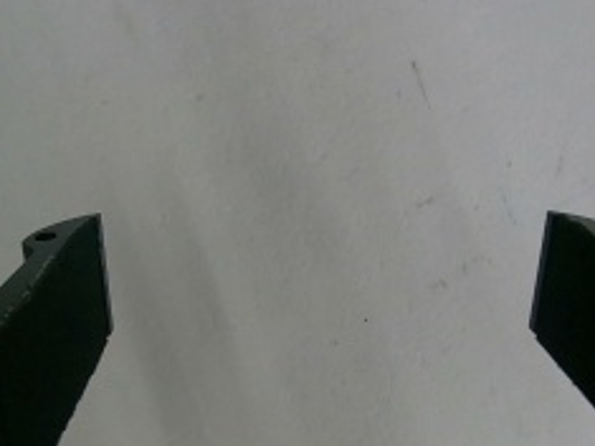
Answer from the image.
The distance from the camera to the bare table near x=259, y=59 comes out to 16.8 centimetres.
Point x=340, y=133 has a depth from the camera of 17.6 centimetres.
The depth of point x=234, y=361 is 16.8 centimetres.
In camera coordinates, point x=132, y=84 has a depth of 15.8 centimetres.
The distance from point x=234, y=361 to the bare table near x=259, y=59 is 9.3 centimetres.
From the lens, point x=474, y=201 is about 18.9 centimetres away.
